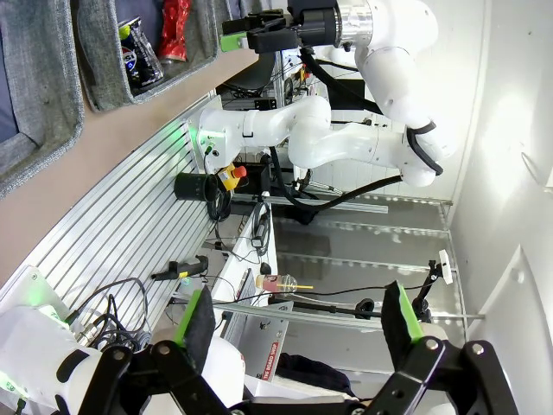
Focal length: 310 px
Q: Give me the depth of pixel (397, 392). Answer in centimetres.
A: 7.6 cm
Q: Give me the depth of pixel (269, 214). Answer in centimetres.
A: 138.9 cm
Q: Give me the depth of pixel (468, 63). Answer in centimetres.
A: 264.6 cm
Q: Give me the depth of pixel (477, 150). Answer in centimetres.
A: 288.7 cm
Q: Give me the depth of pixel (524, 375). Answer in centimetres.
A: 142.9 cm
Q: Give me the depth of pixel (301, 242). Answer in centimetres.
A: 371.9 cm
